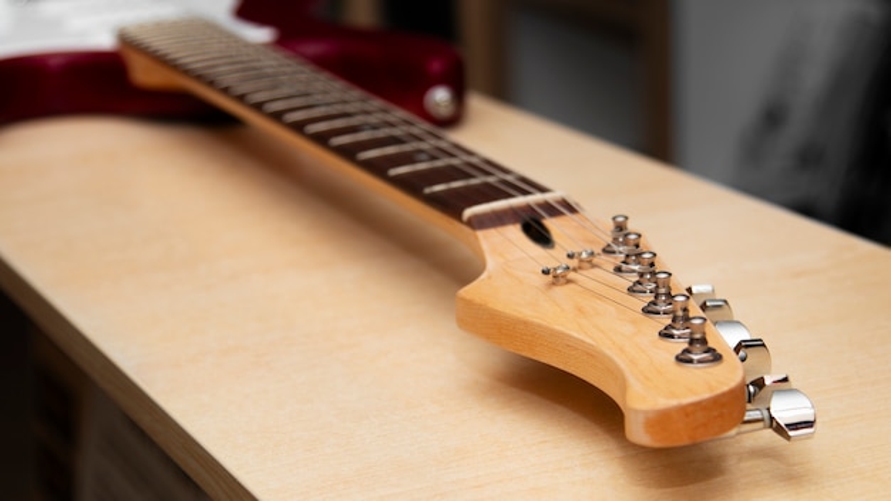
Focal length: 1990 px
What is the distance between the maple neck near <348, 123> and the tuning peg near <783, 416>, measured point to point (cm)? 32.2
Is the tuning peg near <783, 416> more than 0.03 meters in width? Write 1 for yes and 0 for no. 0
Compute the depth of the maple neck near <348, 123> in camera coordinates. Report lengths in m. 0.900
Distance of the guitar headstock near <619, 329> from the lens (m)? 0.657
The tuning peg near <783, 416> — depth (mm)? 638
